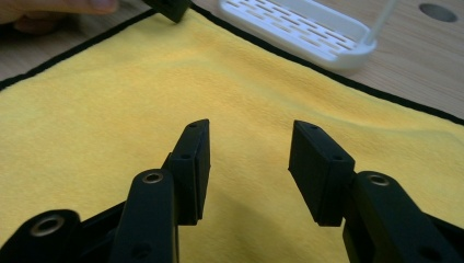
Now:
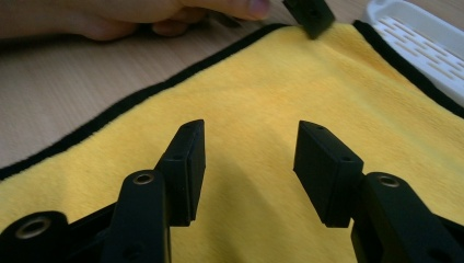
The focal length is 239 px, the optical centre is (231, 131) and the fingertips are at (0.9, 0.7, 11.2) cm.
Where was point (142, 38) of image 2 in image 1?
[9, 40]
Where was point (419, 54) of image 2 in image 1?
[266, 16]
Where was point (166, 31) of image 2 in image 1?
[30, 29]
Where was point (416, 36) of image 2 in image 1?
[266, 4]
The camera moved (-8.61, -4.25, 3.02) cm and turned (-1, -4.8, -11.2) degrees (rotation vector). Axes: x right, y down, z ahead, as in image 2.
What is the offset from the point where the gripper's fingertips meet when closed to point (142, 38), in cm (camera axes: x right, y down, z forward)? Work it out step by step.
Match in image 1: (9, 40)
Lens distortion: small
Corrected for the turn = (9, 40) rotated by (1, 4.8, 11.2) degrees = (62, 4)
Parallax in x = 62 - 142 = -80 px
Pixels from centre = 62 - 231 = -169 px
Depth = (focal length * move right - pixels from centre * move ahead) / parallax = (239 * (-8.61) - (-169) * 3.02) / (-80) = (-2057.79 - (-510.38)) / (-80) = -1547.41 / (-80) = 19.3 cm
Right of the camera = (x - centre x) * depth / focal length = (142 - 231) * 19.3 / 239 = -7.2 cm
Down from the camera = (y - centre y) * depth / focal length = (38 - 131) * 19.3 / 239 = -7.5 cm
From the fingertips = (right, down, depth) - fingertips = (-7.2, -7.5, 19.3) - (0.9, 0.7, 11.2) = (-8.1, -8.2, 8.1) cm
Between the fingers? no
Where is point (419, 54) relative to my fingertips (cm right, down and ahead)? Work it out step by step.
Match in image 1: (266, 16)
Lens distortion: small
Corrected for the turn = (266, 16) rotated by (1, 4.8, 11.2) degrees = (310, 20)
Parallax in x = 310 - 419 = -109 px
Pixels from centre = 310 - 231 = 79 px
Depth = (focal length * move right - pixels from centre * move ahead) / parallax = (239 * (-8.61) - 79 * 3.02) / (-109) = (-2057.79 - 238.58) / (-109) = -2296.37 / (-109) = 21.1 cm
Right of the camera ≈ 16.8 cm
Down from the camera ≈ -6.9 cm
From the fingertips = (right, down, depth) - fingertips = (16.8, -6.9, 21.1) - (0.9, 0.7, 11.2) = (15.9, -7.6, 9.9) cm
Between the fingers? no
